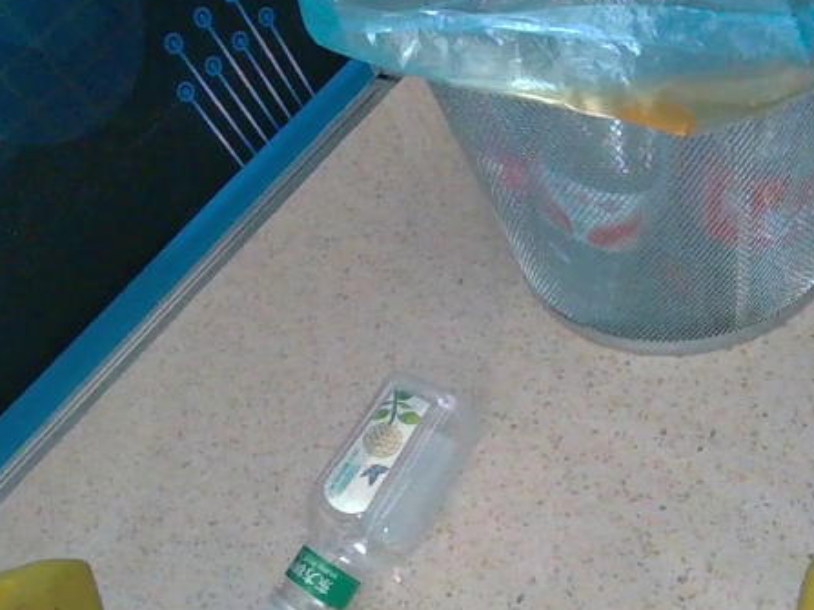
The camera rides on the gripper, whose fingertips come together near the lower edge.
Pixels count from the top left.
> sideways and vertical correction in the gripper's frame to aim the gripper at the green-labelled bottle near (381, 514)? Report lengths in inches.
1.3 in left; 7.4 in down
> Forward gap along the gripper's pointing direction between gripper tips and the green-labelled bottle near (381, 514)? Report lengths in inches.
approx. 9.2 in
